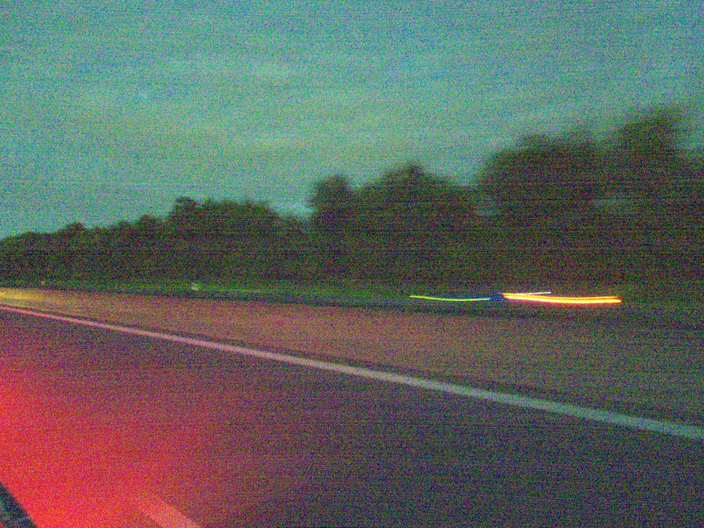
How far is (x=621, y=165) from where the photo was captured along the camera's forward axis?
1027 inches

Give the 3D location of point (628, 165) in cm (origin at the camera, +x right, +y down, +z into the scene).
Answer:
(1667, -580, 2719)

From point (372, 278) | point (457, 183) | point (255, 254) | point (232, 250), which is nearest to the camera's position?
point (457, 183)

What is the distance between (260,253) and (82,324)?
33310mm

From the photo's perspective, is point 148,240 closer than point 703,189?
No

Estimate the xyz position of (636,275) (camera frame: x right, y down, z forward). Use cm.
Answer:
(1588, 63, 2522)

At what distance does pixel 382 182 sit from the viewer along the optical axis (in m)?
36.0

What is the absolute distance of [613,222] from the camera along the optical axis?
91.8 feet

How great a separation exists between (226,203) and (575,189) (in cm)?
3651

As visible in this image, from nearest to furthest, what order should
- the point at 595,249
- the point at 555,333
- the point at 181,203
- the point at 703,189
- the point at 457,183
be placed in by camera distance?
1. the point at 555,333
2. the point at 703,189
3. the point at 595,249
4. the point at 457,183
5. the point at 181,203

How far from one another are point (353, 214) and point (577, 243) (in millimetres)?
19262

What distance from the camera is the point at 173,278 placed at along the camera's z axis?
2223 inches

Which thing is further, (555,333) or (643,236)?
(643,236)

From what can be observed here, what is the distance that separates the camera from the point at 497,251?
99.8 feet

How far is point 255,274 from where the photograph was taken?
151ft

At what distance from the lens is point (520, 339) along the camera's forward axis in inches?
218

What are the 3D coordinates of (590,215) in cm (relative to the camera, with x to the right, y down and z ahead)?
(1395, -278, 2633)

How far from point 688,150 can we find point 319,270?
27376 mm

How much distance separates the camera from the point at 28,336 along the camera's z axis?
9974mm

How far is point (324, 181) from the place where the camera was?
132ft

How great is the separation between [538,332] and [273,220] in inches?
1623

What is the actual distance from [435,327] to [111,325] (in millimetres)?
9601

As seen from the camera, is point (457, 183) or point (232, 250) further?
point (232, 250)
